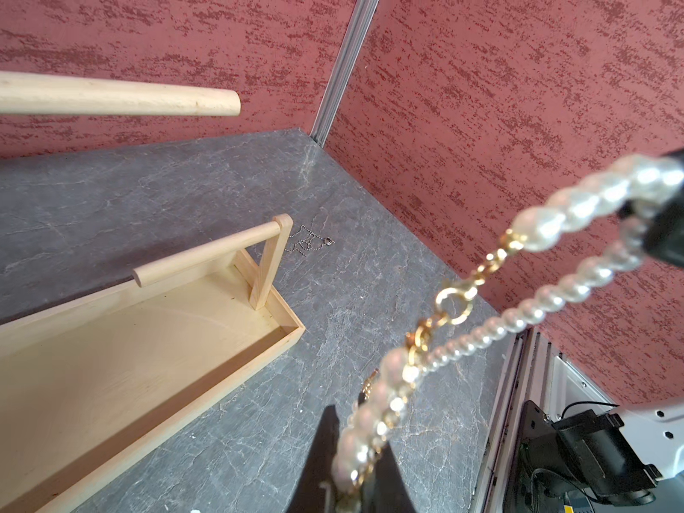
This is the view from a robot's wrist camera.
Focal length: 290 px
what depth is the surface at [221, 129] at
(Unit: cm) 61.4 cm
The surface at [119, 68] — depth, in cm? 41.9 cm
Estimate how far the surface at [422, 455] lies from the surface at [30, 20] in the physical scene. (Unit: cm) 66.9 cm
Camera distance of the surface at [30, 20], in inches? 13.0 in
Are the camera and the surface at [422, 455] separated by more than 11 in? Yes
